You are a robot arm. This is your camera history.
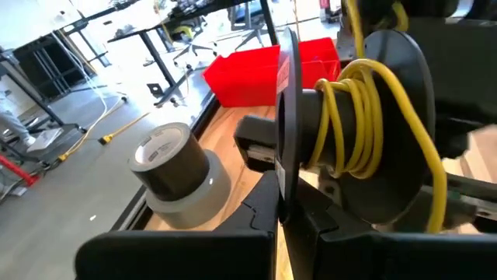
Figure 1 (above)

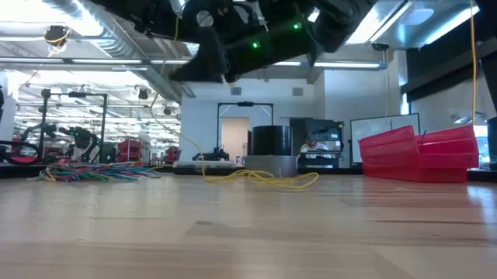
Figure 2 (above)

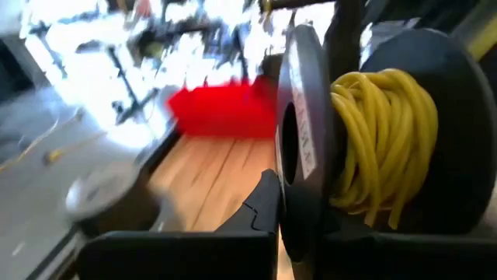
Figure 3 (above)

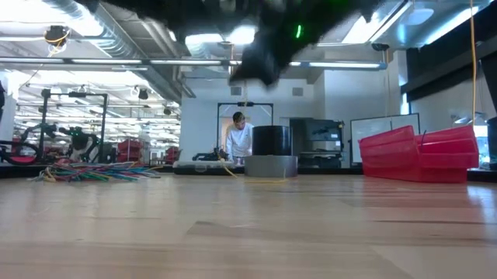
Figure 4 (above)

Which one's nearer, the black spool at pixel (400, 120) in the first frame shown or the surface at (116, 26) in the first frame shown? the black spool at pixel (400, 120) in the first frame shown
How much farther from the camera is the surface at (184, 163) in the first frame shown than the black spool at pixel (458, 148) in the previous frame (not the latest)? 11.2 in
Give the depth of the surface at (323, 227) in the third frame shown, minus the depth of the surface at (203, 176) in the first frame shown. -13.4 in
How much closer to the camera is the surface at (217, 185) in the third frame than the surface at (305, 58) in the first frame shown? 4.2 in
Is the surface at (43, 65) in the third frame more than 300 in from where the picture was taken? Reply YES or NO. NO
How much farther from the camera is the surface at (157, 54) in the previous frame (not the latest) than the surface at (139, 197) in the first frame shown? 63.6 in
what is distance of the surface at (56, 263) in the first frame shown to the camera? 61.1 in
